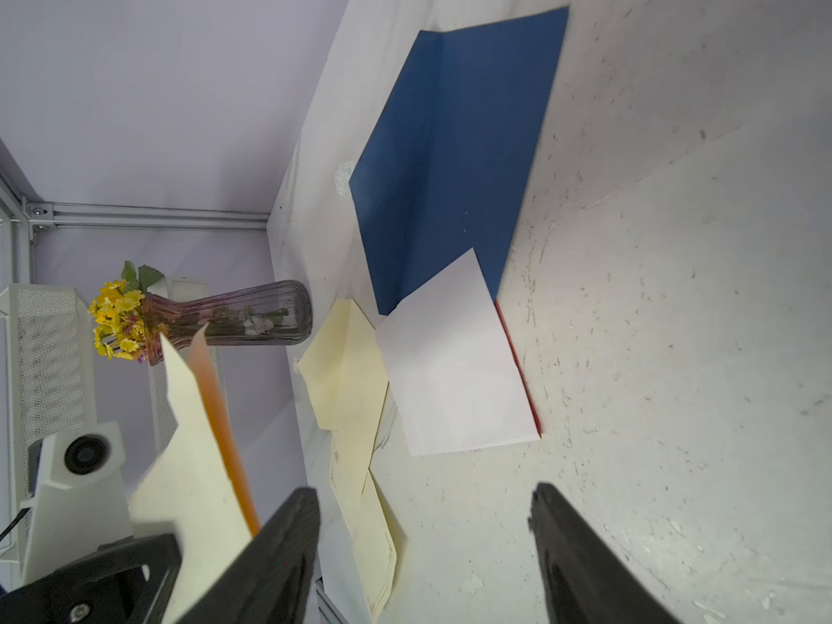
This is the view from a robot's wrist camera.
Query: how far r the fingers from the paper at (455, 380)
In m, please. Round it. Tell me briefly.
Result: About 0.19m from the paper at (455, 380).
